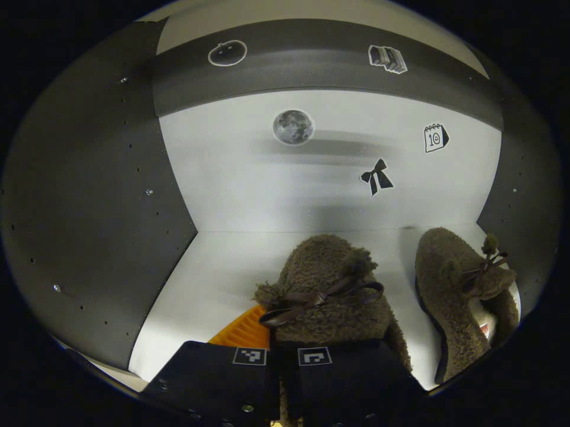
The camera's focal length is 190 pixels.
<question>Which of these is closer to the viewer: point 230,118 or point 373,234? Answer in a sentence.</question>
<answer>Comparing how far point 230,118 and point 373,234 are from the camera, the nearer is point 230,118.</answer>
<question>Compute the depth of point 326,210 in camera coordinates. Answer in a sentence.</question>
<answer>In camera coordinates, point 326,210 has a depth of 9.1 inches.</answer>
<question>In terms of distance from the camera, does point 412,121 exceed point 263,242?</question>
<answer>no</answer>
<question>Is point 344,210 more distant from the camera than 3.6 inches?</question>
<answer>yes</answer>
<question>Tell me the distance between the camera and point 340,118. Answer in a sentence.</question>
<answer>As far as I can tell, point 340,118 is 6.2 inches from the camera.</answer>
<question>How far is point 340,118 away from point 263,242? Answer in a sentence.</question>
<answer>Taking depth into account, point 340,118 and point 263,242 are 7.4 inches apart.</answer>
